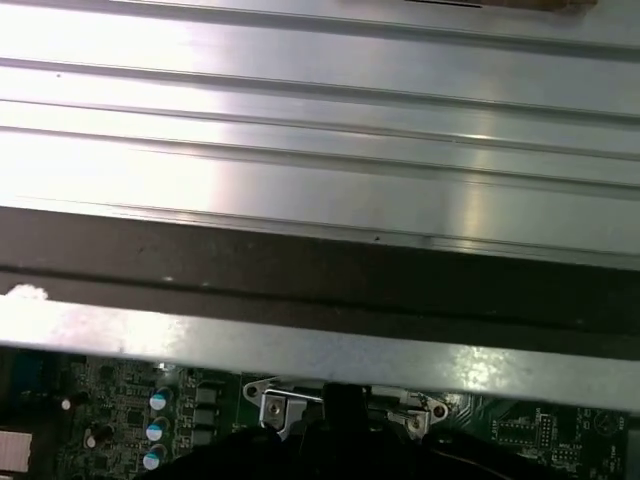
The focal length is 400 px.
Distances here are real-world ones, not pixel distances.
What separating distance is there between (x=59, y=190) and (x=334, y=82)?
0.167 m

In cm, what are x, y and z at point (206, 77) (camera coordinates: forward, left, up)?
(22.2, 6.3, 9.4)

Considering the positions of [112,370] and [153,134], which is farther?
[153,134]

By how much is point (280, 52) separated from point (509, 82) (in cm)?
12.9

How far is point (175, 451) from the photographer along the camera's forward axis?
19.9 cm

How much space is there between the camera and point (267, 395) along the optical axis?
0.643 feet

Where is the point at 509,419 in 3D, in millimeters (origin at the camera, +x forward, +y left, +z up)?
(199, -97, -88)

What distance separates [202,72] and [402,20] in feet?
0.382

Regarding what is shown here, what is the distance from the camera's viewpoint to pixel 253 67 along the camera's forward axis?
0.724 ft

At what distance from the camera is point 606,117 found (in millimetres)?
220

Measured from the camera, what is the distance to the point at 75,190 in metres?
0.222

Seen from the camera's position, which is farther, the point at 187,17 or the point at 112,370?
the point at 187,17

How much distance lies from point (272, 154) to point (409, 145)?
0.251ft

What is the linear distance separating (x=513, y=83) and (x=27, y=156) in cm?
27.7

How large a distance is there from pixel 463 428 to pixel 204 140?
206 mm

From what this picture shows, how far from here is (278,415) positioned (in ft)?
0.641

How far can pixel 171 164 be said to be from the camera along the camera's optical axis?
8.91 inches

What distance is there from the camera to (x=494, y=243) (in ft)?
0.705

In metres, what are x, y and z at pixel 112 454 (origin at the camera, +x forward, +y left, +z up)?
(0.200, 0.105, -0.107)

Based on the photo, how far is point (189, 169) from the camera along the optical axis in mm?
226
